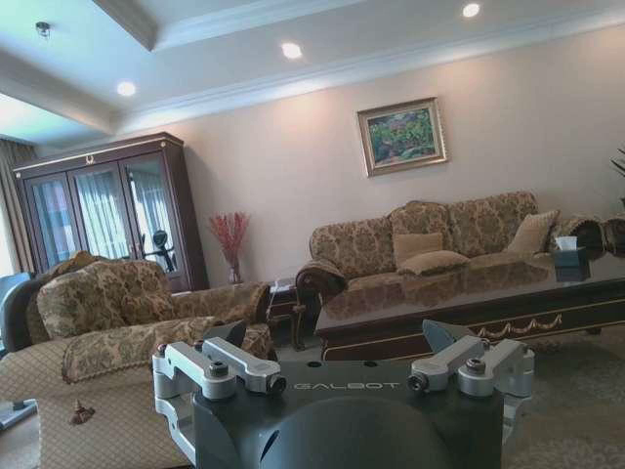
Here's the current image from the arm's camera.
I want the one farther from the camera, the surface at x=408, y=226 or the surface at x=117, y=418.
Farther: the surface at x=408, y=226
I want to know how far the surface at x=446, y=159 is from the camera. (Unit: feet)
Depth: 12.3 ft.
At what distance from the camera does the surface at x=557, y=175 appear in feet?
Depth: 12.0 ft.
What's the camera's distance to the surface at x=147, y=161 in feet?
Roughly 11.7 ft from the viewpoint.
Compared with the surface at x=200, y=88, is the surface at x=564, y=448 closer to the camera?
Yes
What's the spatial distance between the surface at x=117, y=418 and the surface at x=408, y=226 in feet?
That's roughly 8.8 ft.
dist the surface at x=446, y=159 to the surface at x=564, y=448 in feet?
Approximately 9.3 ft.
